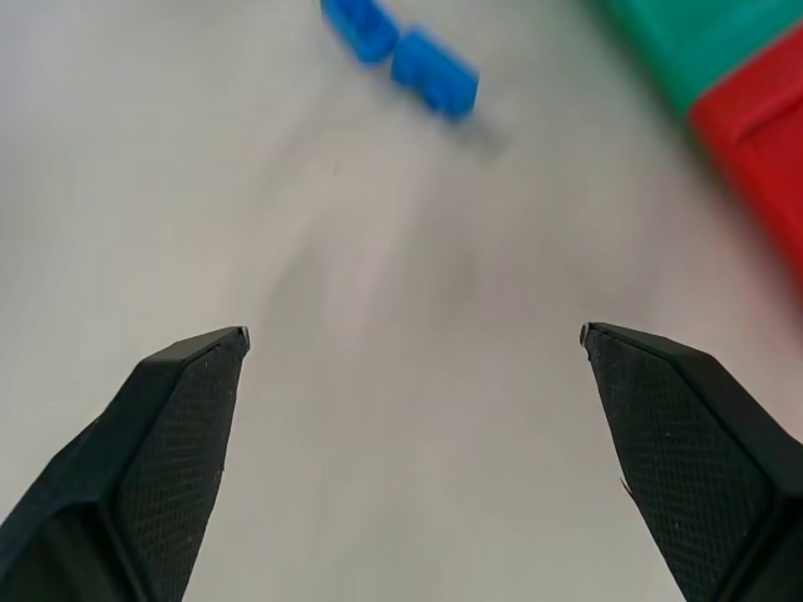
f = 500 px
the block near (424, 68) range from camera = 0.16 m
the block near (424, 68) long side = 0.03 m
